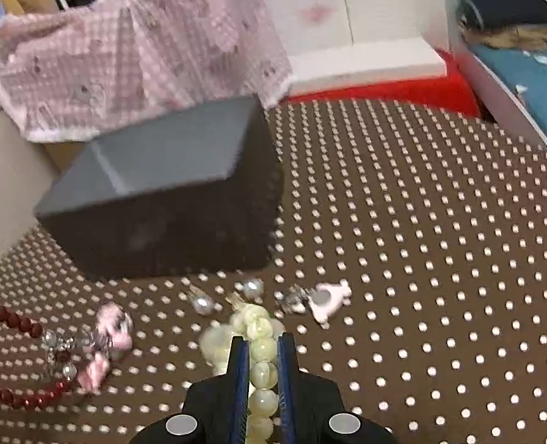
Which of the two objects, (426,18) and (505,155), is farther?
(426,18)

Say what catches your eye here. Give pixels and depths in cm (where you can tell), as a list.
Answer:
- white charm (329, 301): 19.2 cm
- box (166, 197): 19.5 cm
- pink bow clip (108, 342): 21.1 cm
- pale green bead bracelet (263, 385)

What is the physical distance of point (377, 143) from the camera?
291 millimetres

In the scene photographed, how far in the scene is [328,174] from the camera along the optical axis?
0.28 metres

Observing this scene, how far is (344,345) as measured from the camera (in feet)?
0.59

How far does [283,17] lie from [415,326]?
56.11 inches

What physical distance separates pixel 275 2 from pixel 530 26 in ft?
2.98

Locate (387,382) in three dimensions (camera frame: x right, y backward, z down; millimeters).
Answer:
(52, -158, 71)

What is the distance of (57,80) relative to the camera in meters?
0.76

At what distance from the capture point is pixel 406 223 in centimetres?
22.5

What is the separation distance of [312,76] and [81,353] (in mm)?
1162

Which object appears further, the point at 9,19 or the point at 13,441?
the point at 9,19

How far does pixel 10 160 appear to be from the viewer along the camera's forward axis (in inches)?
32.22

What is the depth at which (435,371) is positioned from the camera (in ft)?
0.52

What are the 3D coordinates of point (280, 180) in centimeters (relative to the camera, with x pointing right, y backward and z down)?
(0.5, -27.3, -2.9)

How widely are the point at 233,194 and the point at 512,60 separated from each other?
3.829 ft

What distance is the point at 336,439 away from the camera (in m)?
0.07

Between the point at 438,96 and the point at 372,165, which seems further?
the point at 438,96
